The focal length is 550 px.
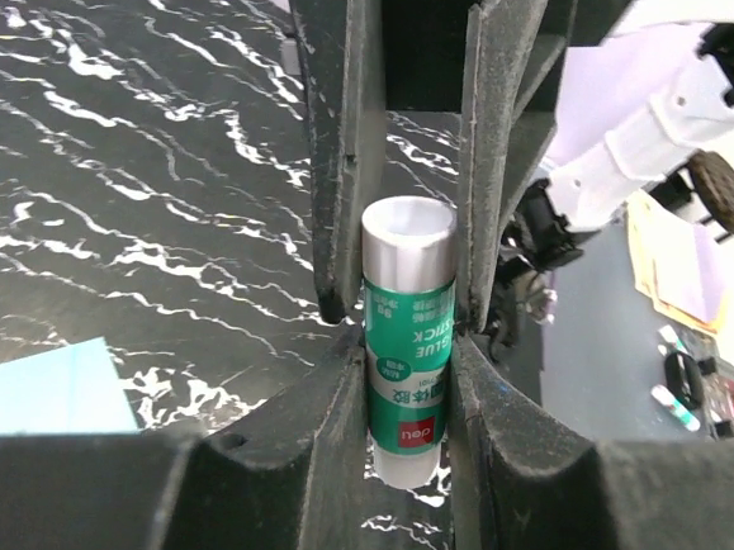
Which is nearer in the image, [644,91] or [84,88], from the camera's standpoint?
[84,88]

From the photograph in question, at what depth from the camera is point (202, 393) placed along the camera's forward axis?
419 millimetres

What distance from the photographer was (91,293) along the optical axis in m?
0.411

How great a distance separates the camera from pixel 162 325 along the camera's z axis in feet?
1.404

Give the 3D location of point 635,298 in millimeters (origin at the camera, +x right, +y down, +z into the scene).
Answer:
(428, 37, 837)

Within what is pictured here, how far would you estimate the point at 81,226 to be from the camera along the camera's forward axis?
1.411 ft

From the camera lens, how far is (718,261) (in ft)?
3.117

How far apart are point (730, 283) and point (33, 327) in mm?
1135

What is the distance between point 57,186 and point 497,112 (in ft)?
1.397

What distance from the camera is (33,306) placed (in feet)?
1.272

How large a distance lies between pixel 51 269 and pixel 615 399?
0.640 metres

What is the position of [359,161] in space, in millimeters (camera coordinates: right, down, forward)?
(-1, -22, 106)

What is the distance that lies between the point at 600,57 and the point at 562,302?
346mm

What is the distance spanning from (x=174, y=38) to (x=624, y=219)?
2.505 feet

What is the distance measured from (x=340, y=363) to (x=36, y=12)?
1.750 ft

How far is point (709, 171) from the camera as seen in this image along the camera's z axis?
5.407 feet

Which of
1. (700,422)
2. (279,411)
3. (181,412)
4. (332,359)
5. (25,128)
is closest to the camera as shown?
(279,411)

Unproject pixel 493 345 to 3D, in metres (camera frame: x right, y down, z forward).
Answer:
(0.144, 0.079, 0.610)

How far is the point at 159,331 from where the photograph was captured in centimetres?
42.4

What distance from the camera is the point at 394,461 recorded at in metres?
0.131

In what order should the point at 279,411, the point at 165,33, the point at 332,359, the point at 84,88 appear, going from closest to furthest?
1. the point at 279,411
2. the point at 332,359
3. the point at 84,88
4. the point at 165,33

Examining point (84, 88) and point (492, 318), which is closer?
point (84, 88)

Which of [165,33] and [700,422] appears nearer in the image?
[165,33]
